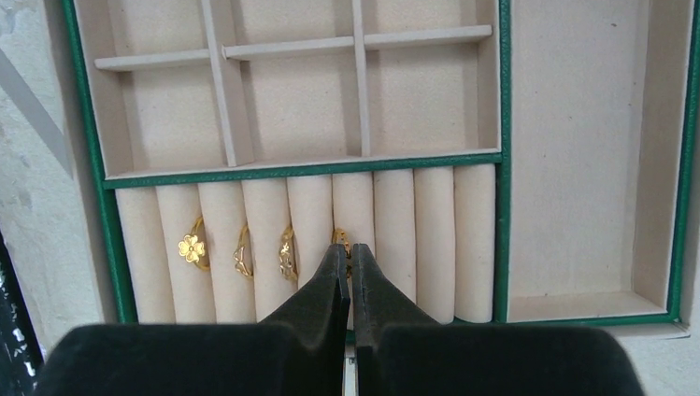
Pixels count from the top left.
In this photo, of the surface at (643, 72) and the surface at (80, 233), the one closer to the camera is the surface at (643, 72).
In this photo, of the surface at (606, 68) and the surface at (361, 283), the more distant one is the surface at (606, 68).
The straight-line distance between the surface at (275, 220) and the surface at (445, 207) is 6.3 cm.
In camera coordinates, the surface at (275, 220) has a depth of 15.1 cm.
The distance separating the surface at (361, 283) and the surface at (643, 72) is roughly 14.0 cm.
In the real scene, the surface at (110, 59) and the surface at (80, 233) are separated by 11.0 cm, point to point.
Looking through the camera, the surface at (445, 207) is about 14.9 cm away.
